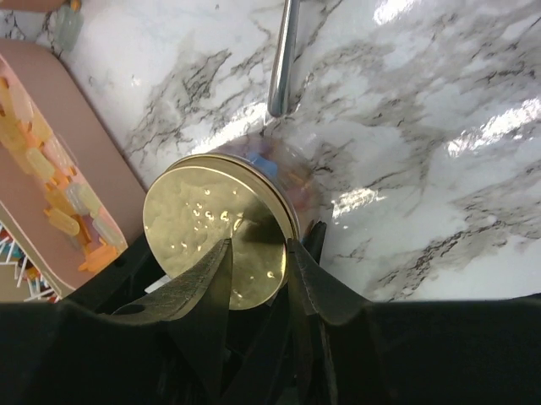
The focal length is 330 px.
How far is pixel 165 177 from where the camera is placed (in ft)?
0.535

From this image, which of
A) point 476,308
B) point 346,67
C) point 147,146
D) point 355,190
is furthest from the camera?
point 147,146

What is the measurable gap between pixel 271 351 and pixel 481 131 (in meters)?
0.154

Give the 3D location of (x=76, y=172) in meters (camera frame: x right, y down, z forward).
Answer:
(-0.129, -0.021, 0.217)

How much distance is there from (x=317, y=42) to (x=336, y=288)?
0.139m

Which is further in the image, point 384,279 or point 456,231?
point 384,279

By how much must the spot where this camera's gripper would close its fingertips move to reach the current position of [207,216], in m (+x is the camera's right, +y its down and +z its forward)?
(-0.026, -0.014, 0.014)

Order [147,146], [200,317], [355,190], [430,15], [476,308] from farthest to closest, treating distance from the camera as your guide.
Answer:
[147,146]
[355,190]
[430,15]
[200,317]
[476,308]

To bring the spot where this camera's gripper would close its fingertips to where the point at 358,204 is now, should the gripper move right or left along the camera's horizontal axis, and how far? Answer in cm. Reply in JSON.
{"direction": "right", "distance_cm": 5.8}

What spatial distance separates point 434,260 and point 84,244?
0.908 ft

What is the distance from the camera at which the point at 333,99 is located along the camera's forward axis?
18.4cm

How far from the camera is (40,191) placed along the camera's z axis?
0.925 feet

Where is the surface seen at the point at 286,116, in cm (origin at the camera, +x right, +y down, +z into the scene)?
(0.8, -5.2, 19.8)

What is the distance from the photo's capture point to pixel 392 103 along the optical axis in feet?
0.573

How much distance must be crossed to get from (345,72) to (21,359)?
0.593 feet

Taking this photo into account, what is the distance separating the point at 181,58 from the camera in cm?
20.7

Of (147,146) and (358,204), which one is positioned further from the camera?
(147,146)

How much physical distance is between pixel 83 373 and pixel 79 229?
0.289 meters

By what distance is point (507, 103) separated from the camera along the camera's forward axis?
0.516 feet

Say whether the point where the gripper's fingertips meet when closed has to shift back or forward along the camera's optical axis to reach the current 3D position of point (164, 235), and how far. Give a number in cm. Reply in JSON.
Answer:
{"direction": "forward", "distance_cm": 2.9}

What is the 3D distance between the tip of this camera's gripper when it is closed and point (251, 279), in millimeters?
27

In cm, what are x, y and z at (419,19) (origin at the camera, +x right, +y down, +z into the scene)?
(7.0, -8.9, 15.7)

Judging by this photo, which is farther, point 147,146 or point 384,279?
point 147,146

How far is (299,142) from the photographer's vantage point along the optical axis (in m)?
0.200

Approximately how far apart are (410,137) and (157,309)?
0.155 m

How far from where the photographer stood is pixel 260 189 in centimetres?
15.2

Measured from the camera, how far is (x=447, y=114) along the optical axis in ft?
0.551
